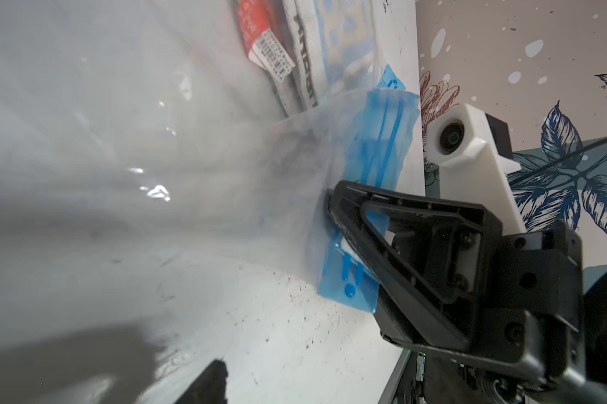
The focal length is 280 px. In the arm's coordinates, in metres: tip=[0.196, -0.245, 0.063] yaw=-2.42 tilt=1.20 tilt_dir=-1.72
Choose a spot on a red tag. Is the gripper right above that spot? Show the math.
Red tag: at (253, 19)
Spot straight below the gripper: (219, 350)
Error right in the image ~ -0.001 m
Error up in the image ~ 0.144 m
Image right, in the arm's axes = (cos(yaw), sin(yaw)) = (cos(-2.42), sin(-2.42)) = (-0.751, -0.661)
Image up, in the arm's axes = (-sin(yaw), cos(yaw)) = (0.661, -0.751)
Move = error right * image right + error up * image up = -0.001 * (-0.751, -0.661) + 0.144 * (0.661, -0.751) = (0.096, -0.107) m
Target = tip + move = (0.196, -0.245) + (0.096, -0.107) = (0.292, -0.352) m
Distance to move = sqrt(0.096**2 + (-0.107)**2) = 0.144 m
Lined up (within 0.02 m)? 0.144 >= 0.02, so no
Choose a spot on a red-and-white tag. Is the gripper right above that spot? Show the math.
Red-and-white tag: at (267, 53)
Spot straight below the gripper: (219, 350)
Error right in the image ~ 0.009 m
Error up in the image ~ 0.133 m
Image right, in the arm's axes = (cos(yaw), sin(yaw)) = (cos(-2.42), sin(-2.42)) = (-0.751, -0.661)
Image up, in the arm's axes = (-sin(yaw), cos(yaw)) = (0.661, -0.751)
Move = error right * image right + error up * image up = 0.009 * (-0.751, -0.661) + 0.133 * (0.661, -0.751) = (0.081, -0.106) m
Target = tip + move = (0.196, -0.245) + (0.081, -0.106) = (0.277, -0.351) m
Distance to move = sqrt(0.081**2 + (-0.106)**2) = 0.133 m
Lined up (within 0.02 m)? 0.133 >= 0.02, so no
